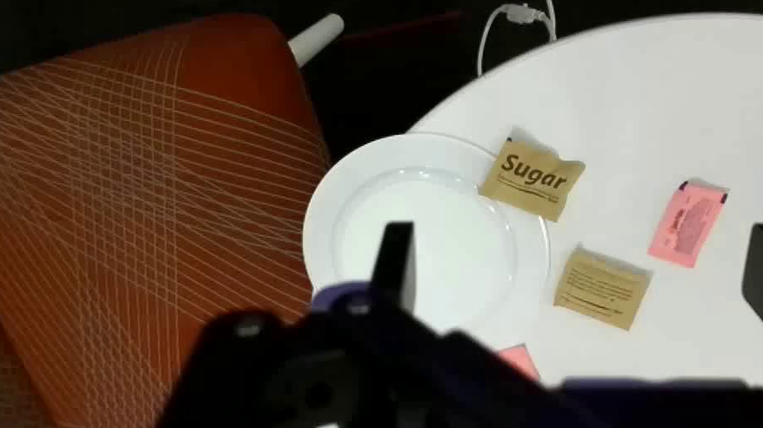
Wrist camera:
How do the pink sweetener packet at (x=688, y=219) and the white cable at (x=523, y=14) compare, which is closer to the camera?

the pink sweetener packet

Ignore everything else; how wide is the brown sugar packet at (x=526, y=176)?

about 5.7 centimeters

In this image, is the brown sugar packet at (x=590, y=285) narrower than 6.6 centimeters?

yep

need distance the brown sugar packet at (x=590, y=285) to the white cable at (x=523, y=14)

about 73.2 centimeters

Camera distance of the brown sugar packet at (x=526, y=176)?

about 43.3 centimeters

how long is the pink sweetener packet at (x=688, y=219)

about 6.0 centimeters

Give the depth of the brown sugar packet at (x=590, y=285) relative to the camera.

about 45.6 centimeters

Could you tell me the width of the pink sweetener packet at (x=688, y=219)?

about 3.6 centimeters

